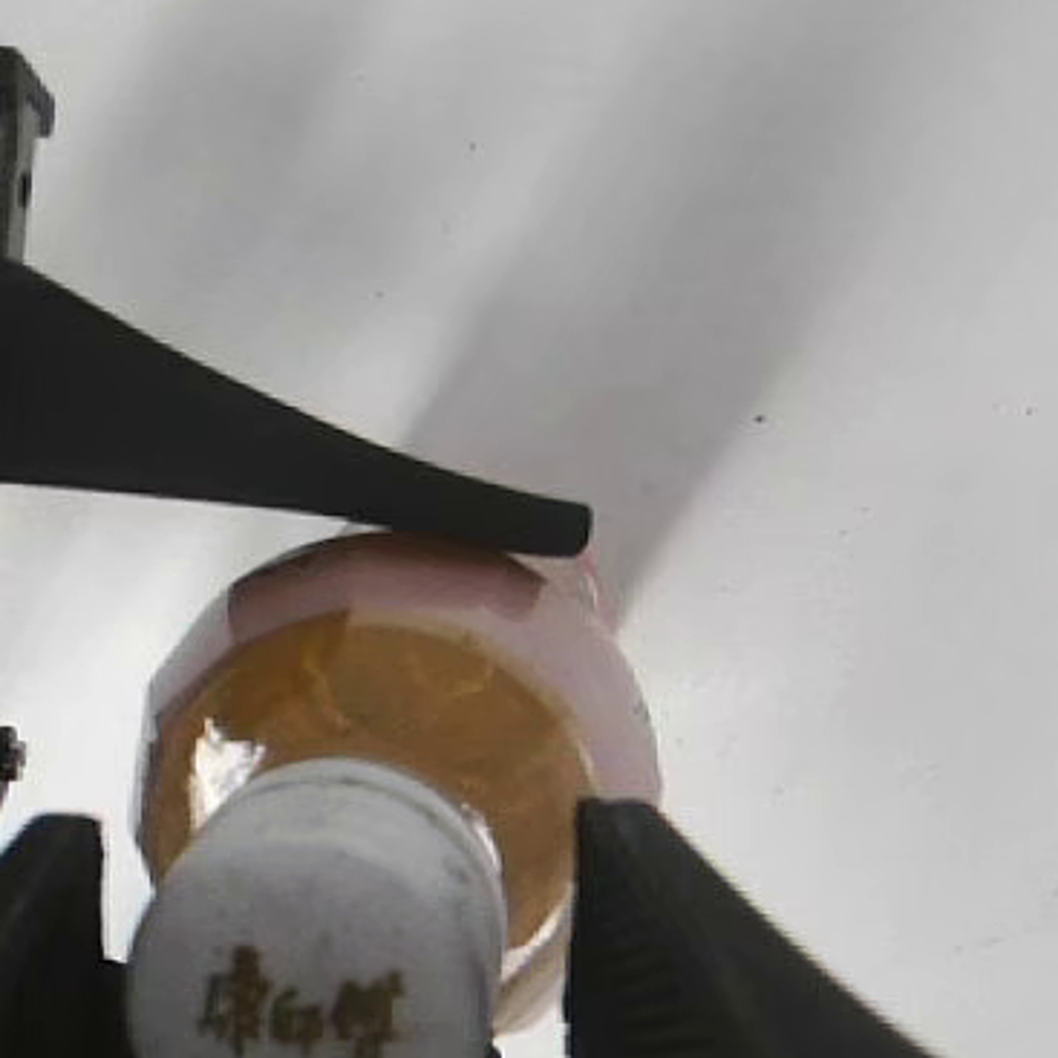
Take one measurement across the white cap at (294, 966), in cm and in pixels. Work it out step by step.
Actual span ≈ 2.8 cm
Endpoints: (136, 944), (495, 995)
Apparent span = sqrt((495 - 136)^2 + (995 - 944)^2) = 363 px
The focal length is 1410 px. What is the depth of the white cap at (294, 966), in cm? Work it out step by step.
Distance from the camera = focal length * actual span / apparent span = 1410 * 2.8 / 363 = 10.9 cm
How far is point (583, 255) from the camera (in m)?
0.300
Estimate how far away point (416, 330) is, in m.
0.309
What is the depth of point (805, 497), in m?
0.300
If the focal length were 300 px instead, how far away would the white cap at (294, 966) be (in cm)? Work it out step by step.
Distance from the camera = focal length * actual span / apparent span = 300 * 2.8 / 363 = 2.3 cm
